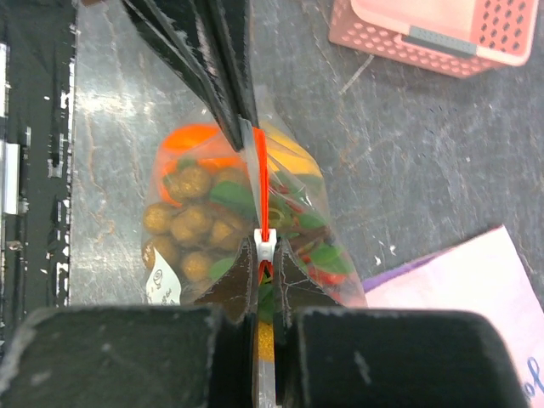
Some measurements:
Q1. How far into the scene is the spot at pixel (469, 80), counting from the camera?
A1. 431 millimeters.

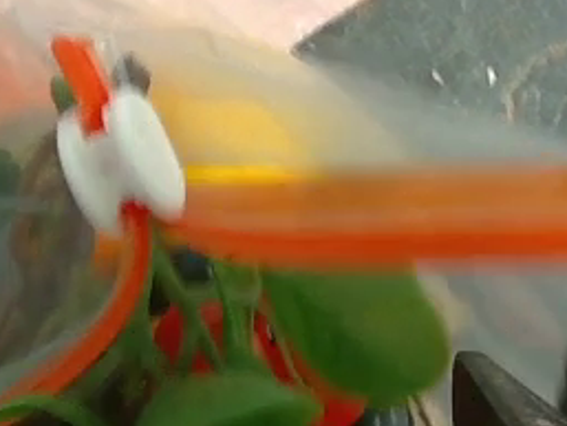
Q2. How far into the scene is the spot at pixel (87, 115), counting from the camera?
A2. 112 millimeters.

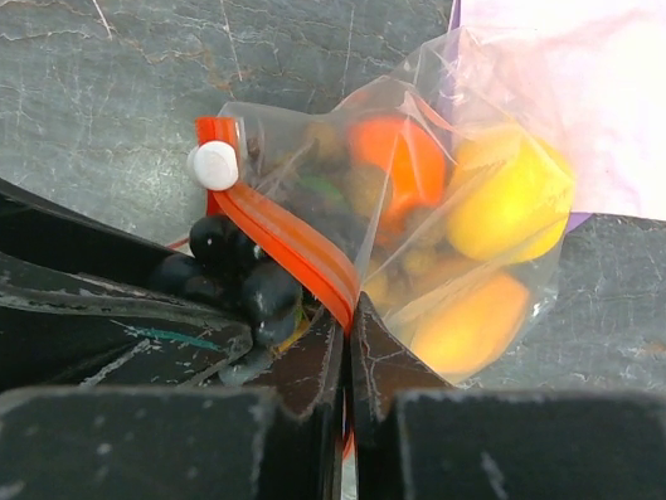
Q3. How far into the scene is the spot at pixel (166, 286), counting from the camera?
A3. 166 millimeters.

